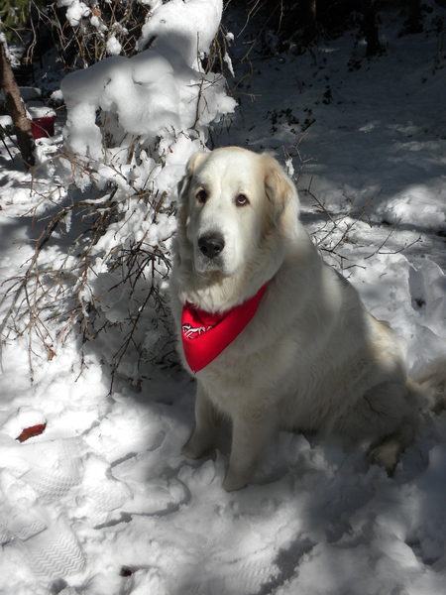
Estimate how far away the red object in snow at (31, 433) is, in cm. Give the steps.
Endpoints: (16, 438), (46, 425)
True size ≈ 19.0 cm
Size in pixels = √((46 − 16)² + (438 − 425)²) = 33 px
Focal length ≈ 430 px
Distance from the camera = focal length × true size / size in pixels = 430 × 19.0 / 33 = 247.6 cm
